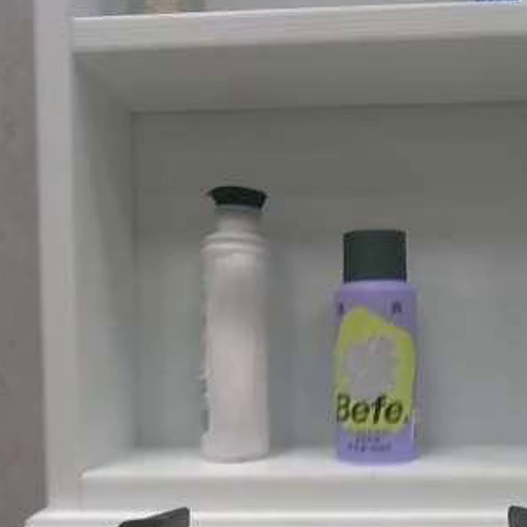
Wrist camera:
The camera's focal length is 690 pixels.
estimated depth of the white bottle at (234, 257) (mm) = 365
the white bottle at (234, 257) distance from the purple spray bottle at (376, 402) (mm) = 107
